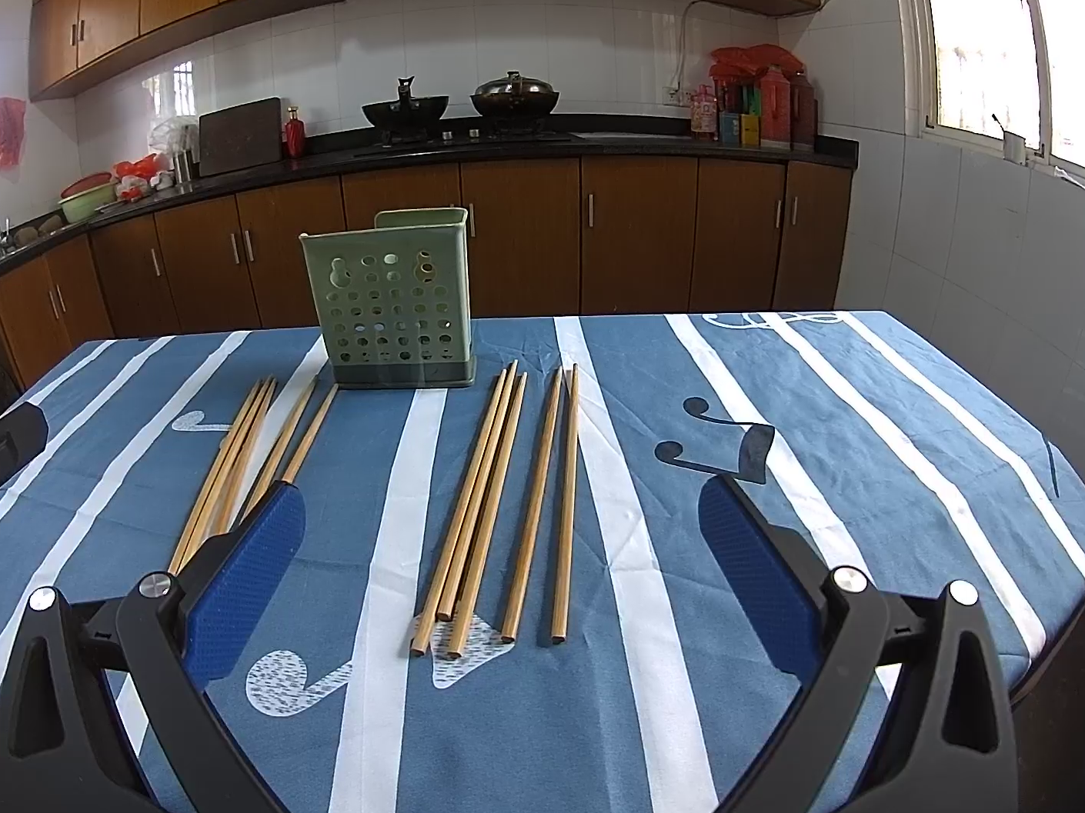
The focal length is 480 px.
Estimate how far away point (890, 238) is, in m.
1.320
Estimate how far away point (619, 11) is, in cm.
166.8
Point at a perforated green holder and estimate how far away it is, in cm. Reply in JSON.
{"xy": [390, 288], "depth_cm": 37.6}
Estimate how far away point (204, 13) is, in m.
1.225
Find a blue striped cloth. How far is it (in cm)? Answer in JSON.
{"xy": [903, 469], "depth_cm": 26.7}
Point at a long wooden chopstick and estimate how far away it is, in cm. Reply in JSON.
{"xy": [557, 382], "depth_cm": 41.1}
